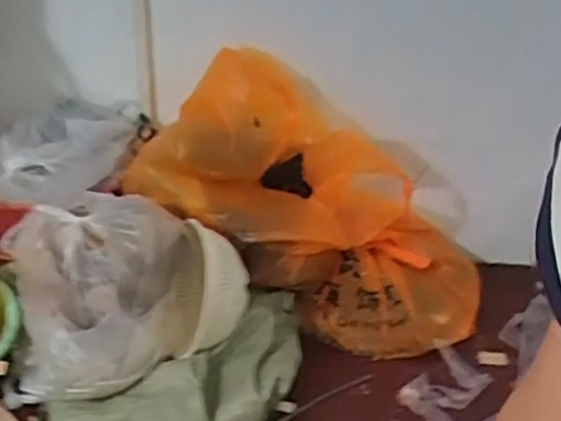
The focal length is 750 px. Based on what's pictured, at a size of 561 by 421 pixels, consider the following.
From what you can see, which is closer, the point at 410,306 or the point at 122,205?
the point at 122,205

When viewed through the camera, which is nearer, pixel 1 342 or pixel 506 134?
pixel 1 342

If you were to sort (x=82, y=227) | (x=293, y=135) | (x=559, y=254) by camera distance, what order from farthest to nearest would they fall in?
1. (x=293, y=135)
2. (x=82, y=227)
3. (x=559, y=254)

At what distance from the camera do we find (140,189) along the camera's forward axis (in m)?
1.286

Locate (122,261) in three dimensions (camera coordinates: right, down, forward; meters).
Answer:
(-0.238, 0.076, 1.116)

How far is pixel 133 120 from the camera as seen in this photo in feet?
4.758

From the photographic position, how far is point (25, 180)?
124.7 cm

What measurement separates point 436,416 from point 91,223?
0.631m

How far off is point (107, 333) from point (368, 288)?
49.9 cm

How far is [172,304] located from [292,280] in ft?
0.724

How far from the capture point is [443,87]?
55.26 inches

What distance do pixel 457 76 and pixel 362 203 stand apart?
0.311 m

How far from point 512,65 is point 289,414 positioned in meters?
0.811

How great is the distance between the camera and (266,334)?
1.259 m

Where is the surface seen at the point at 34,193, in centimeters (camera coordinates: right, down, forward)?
(-42.2, -2.9, 126.9)

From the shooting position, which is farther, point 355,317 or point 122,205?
point 355,317

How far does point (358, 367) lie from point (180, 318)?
32.6 cm

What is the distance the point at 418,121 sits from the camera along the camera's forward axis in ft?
4.586

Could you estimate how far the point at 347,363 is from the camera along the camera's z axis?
1.308m

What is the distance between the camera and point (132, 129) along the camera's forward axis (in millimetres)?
1423

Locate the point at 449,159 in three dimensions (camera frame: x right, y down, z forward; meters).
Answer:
(0.318, -0.096, 1.426)

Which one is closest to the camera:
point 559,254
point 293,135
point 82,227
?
point 559,254

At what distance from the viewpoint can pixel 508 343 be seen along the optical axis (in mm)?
1337
